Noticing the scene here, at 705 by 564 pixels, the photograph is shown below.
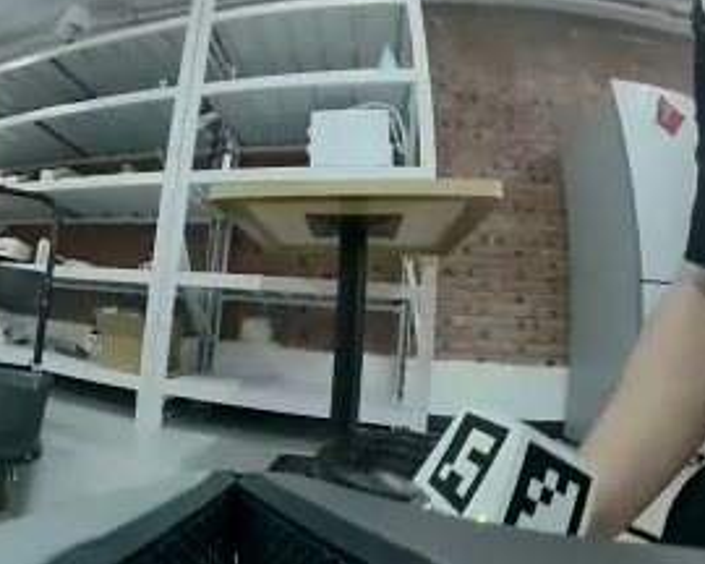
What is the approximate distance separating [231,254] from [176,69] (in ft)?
3.748

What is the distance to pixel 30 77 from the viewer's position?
1.711 m

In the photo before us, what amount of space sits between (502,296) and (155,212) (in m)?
1.888

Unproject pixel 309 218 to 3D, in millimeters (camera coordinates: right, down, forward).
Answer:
(-103, -160, 976)

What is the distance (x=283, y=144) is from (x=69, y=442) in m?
1.783

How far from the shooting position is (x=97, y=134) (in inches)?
71.16

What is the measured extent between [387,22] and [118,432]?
6.815 feet

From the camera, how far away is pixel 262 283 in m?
1.398

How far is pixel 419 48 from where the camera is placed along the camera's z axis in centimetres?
153.0

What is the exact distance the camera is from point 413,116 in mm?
1642

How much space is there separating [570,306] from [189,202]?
77.31 inches

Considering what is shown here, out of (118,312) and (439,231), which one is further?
(118,312)

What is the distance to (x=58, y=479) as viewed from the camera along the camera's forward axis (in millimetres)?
673

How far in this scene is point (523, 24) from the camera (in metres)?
2.311

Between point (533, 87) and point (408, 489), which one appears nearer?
point (408, 489)

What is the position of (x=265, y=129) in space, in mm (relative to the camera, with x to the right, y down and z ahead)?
(-415, -783, 1894)

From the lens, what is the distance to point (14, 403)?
637mm

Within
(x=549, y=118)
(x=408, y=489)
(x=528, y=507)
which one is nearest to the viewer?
(x=528, y=507)

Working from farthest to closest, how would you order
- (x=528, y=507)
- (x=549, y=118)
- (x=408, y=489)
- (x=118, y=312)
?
1. (x=549, y=118)
2. (x=118, y=312)
3. (x=408, y=489)
4. (x=528, y=507)

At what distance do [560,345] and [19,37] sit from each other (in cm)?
478.3

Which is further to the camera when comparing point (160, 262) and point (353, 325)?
point (160, 262)

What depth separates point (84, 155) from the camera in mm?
2047

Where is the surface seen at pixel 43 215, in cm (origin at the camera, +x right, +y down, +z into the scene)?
(-187.0, -42.9, 190.0)
